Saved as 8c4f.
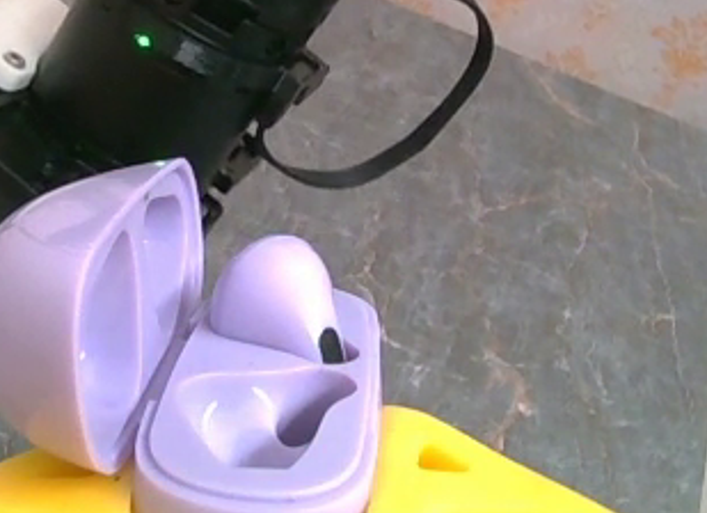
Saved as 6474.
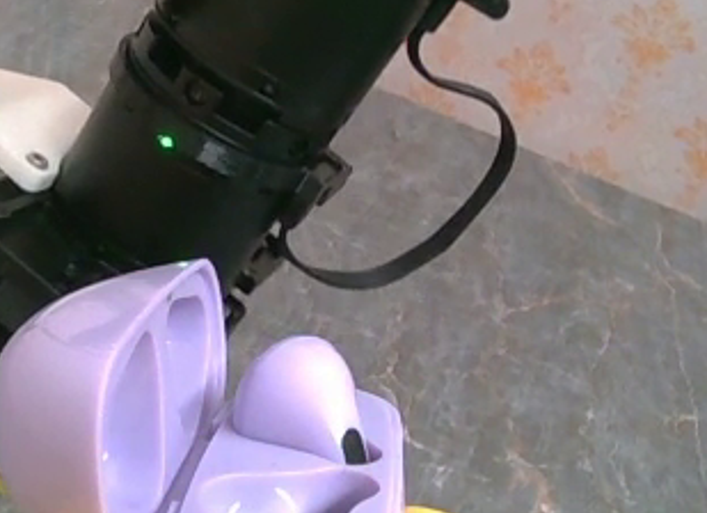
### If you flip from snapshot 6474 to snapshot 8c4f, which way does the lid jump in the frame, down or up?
up

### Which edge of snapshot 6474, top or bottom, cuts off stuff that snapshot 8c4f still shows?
bottom

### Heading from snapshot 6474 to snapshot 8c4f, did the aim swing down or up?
down

